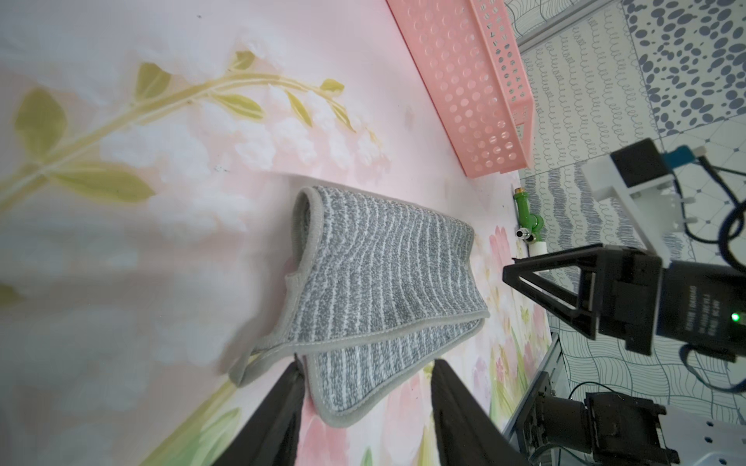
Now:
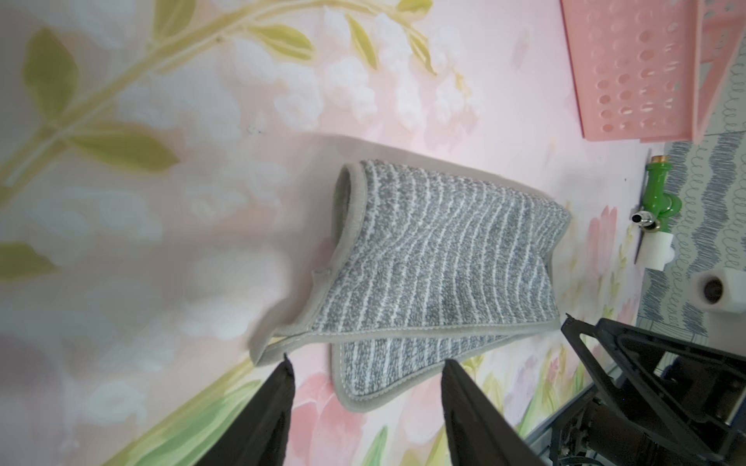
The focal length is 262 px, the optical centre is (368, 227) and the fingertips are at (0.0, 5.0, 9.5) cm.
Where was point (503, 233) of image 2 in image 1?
[428, 243]
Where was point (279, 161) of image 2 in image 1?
[242, 194]
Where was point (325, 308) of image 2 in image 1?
[298, 316]
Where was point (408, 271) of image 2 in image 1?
[363, 280]
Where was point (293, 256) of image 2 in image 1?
[260, 275]
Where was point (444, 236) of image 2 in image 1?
[385, 249]
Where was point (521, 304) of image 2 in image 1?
[456, 299]
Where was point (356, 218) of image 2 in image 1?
[317, 224]
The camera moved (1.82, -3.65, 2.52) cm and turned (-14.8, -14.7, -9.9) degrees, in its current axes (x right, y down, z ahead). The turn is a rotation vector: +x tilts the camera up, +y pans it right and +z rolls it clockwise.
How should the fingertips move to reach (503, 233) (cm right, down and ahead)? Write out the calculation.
Match in image 1: (428, 243)
Lens distortion: small
Without the rotation = (428, 243) rotated by (14.8, 14.7, 9.9) degrees = (508, 190)
Shift in y = 190 - 233 = -43 px
Pixels from centre = 190 - 227 = -37 px
Depth = (focal length * move down - pixels from centre * move ahead) / shift = (262 * (-3.65) - (-37) * 2.52) / (-43) = (-956.3 - (-93.24)) / (-43) = -863.06 / (-43) = 20.1 cm
Right of the camera = (x - centre x) * depth / focal length = (503 - 368) * 20.1 / 262 = 10.4 cm
Down from the camera = (y - centre y) * depth / focal length = (233 - 227) * 20.1 / 262 = 0.5 cm
From the fingertips = (right, down, depth) - fingertips = (10.4, 0.5, 20.1) - (0.0, 5.0, 9.5) = (10.4, -4.5, 10.6) cm
Between the fingers? no
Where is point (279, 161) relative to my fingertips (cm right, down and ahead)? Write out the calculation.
Match in image 1: (242, 194)
Lens distortion: small
Without the rotation = (242, 194) rotated by (14.8, 14.7, 9.9) degrees = (324, 111)
Shift in y = 111 - 161 = -50 px
Pixels from centre = 111 - 227 = -116 px
Depth = (focal length * move down - pixels from centre * move ahead) / shift = (262 * (-3.65) - (-116) * 2.52) / (-50) = (-956.3 - (-292.32)) / (-50) = -663.98 / (-50) = 13.3 cm
Right of the camera: about -4.6 cm
Down from the camera: about -3.1 cm
From the fingertips = (right, down, depth) - fingertips = (-4.6, -3.1, 13.3) - (0.0, 5.0, 9.5) = (-4.6, -8.1, 3.8) cm
Between the fingers? no
